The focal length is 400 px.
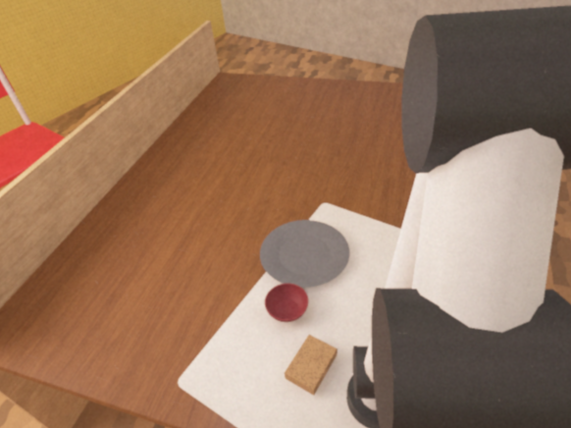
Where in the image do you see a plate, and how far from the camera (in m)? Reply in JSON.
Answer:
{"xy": [304, 253], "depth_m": 1.145}

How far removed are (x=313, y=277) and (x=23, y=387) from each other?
942 mm

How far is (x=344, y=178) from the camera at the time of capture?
1.391 m

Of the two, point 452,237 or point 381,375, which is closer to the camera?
point 452,237

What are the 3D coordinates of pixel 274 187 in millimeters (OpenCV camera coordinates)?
(-39, -88, 1379)

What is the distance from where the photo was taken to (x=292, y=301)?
102.9 cm

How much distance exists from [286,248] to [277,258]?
0.046m

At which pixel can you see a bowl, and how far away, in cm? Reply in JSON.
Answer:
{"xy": [286, 302], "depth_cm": 102.8}

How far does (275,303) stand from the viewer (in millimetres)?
1023

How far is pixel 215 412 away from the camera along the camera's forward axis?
84.4 centimetres

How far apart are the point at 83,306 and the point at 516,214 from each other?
110.8cm

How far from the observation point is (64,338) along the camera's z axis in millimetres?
1001

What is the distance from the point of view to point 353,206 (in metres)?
1.283

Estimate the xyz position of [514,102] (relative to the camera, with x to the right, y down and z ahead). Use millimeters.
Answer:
(116, -56, 210)

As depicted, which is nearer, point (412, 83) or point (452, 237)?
point (452, 237)

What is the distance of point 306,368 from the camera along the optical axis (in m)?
0.870

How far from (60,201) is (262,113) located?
0.887 m

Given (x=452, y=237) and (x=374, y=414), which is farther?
(x=374, y=414)

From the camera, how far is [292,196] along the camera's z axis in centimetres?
133.9

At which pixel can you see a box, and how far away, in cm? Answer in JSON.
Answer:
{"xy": [311, 364], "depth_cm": 87.6}
